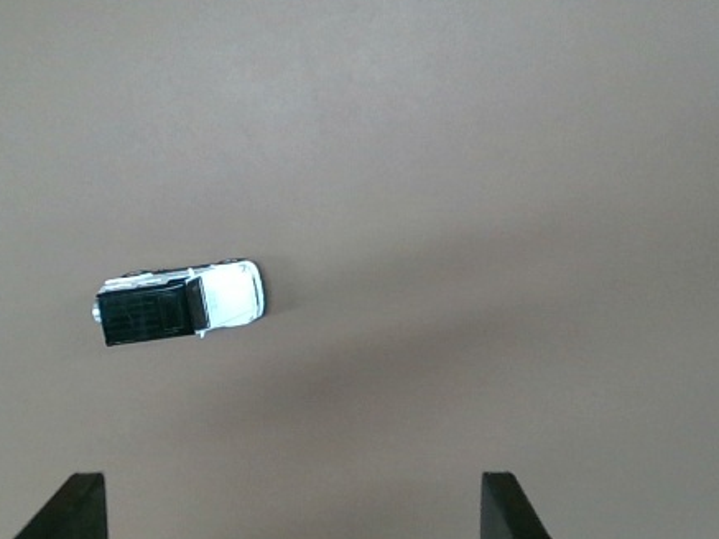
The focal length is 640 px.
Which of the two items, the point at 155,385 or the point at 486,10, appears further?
the point at 155,385

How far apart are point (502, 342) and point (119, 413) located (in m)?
0.335

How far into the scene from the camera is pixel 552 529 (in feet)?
1.891

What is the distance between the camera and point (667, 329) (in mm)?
547

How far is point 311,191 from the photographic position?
20.42 inches

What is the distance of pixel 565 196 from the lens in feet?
1.722

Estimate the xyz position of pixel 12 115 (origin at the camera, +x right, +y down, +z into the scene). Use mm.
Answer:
(-282, -125, 501)

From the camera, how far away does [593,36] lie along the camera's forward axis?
0.503 m

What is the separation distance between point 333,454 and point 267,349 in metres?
0.110

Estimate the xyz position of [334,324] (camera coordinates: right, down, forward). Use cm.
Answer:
(-2.1, 4.6, 53.9)

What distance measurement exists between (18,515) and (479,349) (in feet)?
1.421

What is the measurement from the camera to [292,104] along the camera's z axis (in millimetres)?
506

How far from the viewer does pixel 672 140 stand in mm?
519

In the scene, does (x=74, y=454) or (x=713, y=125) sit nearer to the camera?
(x=713, y=125)

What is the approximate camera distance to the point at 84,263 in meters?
0.524

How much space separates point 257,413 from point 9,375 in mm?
217

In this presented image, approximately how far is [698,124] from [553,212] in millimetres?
135

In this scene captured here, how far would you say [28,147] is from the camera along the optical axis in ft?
1.658

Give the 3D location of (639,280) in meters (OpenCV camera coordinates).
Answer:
(0.233, 0.008, 0.539)

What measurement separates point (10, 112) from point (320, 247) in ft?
0.900

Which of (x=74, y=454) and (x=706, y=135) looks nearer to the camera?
(x=706, y=135)
